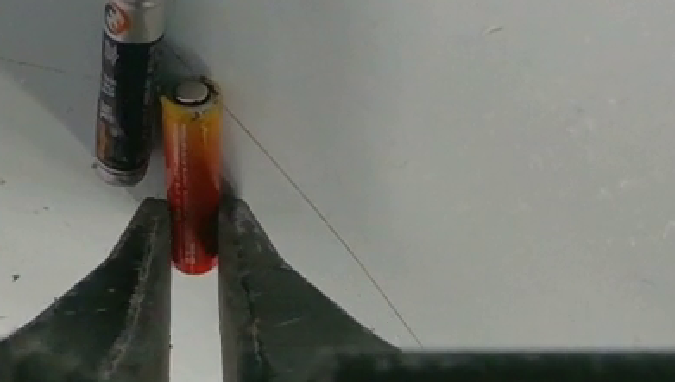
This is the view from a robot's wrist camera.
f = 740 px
Q: Measure how far pixel 119,370 and pixel 254,289 are from each other. Answer in millimeters.
A: Approximately 33 millimetres.
Q: Measure how far pixel 100,299 and pixel 251,235 are from each other. Answer in millimeters.
A: Approximately 34 millimetres.
Q: Measure how far pixel 404,151 and pixel 410,241 are from each other. Answer in millimeters.
A: Approximately 23 millimetres.
